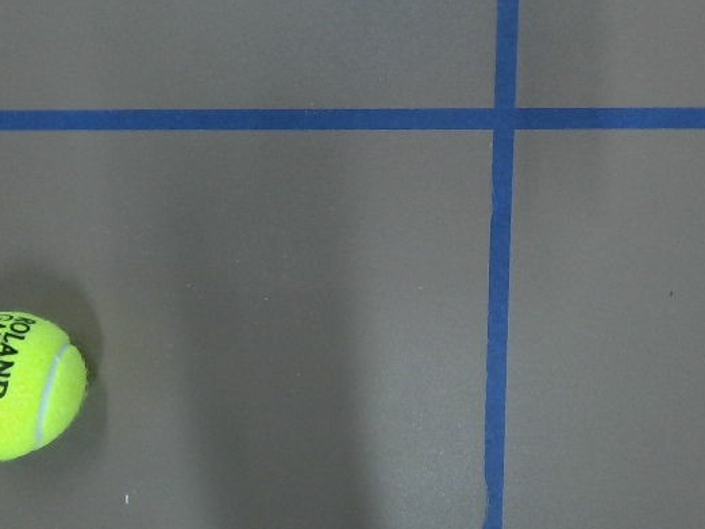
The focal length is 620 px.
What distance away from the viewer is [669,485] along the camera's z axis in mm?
307

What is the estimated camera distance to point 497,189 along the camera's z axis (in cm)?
30.2

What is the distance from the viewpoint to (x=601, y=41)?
0.948ft

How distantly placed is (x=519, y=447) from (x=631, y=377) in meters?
0.066

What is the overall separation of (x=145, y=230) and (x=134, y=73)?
7.8cm

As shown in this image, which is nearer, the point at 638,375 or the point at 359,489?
the point at 638,375

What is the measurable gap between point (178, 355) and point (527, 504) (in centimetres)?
19.5

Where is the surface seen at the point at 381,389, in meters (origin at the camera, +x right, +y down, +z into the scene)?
(0.015, 0.064, 0.318)

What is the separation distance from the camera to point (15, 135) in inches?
12.74

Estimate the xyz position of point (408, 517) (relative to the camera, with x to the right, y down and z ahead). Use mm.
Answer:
(29, 132, 323)

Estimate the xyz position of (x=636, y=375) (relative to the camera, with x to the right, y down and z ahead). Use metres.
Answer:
(0.141, 0.055, 0.304)

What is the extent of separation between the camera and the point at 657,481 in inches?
12.11

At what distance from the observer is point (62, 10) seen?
314 mm

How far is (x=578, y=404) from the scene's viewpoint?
0.308 m

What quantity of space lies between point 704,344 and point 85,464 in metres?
0.325

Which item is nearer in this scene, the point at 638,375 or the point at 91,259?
the point at 638,375

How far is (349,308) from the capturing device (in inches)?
12.41

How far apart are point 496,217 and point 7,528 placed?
311mm

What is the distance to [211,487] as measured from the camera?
0.332 meters

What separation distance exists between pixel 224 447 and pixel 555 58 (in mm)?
256
